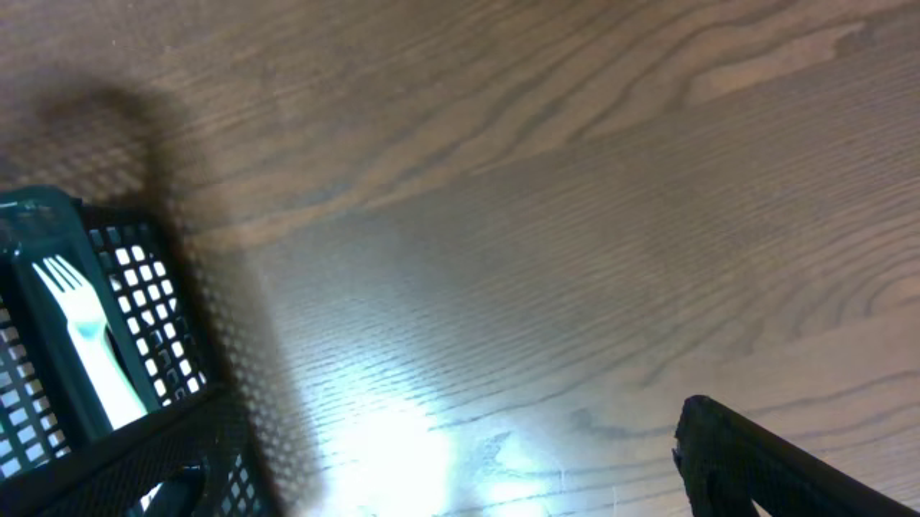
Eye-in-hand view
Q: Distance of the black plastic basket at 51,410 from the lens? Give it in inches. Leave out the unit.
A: 11.8
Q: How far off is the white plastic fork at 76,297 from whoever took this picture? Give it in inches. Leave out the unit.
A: 11.6
